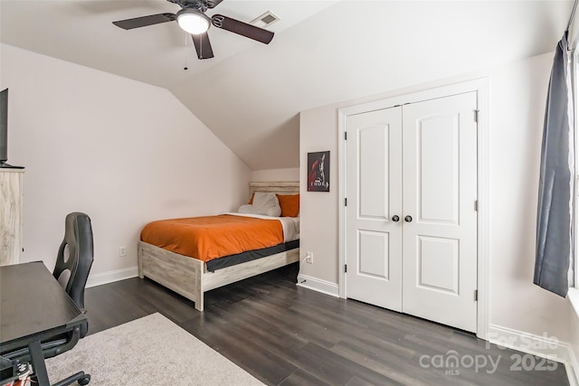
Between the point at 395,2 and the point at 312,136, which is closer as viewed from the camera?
the point at 395,2

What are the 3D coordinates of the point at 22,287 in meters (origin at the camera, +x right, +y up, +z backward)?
(-1.33, -0.47, -1.37)

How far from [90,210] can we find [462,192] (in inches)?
163

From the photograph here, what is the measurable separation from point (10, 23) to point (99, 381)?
318cm

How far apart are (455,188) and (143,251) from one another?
12.4 feet

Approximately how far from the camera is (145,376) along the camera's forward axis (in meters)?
1.79

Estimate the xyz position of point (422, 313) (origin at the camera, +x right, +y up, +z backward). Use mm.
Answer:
(1241, -1119, -2559)

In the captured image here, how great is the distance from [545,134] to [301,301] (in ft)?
8.24

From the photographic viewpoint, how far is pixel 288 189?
481 centimetres

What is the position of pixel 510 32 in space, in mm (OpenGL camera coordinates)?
(1589, 1150, -1976)

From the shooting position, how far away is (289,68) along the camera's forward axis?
3.01 metres

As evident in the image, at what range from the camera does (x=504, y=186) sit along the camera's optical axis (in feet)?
7.13

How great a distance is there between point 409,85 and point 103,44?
124 inches

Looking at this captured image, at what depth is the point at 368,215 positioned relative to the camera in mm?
2916

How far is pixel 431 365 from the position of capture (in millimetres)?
1900

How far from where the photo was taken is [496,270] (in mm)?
2209

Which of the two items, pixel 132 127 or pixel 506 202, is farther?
pixel 132 127

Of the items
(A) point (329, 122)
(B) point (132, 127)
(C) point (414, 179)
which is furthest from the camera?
(B) point (132, 127)

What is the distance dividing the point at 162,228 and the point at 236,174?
2062 mm

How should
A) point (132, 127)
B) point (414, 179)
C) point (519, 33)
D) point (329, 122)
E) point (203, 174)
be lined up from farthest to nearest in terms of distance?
point (203, 174), point (132, 127), point (329, 122), point (414, 179), point (519, 33)

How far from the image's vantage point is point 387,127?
2.76 meters

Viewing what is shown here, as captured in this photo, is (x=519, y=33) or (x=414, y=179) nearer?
(x=519, y=33)

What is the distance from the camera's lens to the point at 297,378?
5.83ft
